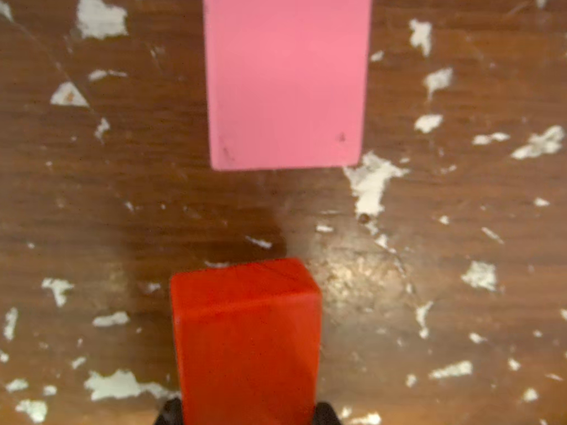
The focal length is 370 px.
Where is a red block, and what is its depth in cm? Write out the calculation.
Position in the image: (243, 311)
Edge pixels: (181, 387), (316, 377)
Size in pixels = √((316 - 181)² + (387 - 377)²) = 135 px
True size ≈ 2.9 cm
Depth = focal length · true size / size in pixels = 370 · 2.9 / 135 = 7.9 cm
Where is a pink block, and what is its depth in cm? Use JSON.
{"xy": [284, 96], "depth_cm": 6.7}
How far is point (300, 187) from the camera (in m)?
0.09
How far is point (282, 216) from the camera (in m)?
0.09
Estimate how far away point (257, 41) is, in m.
0.06
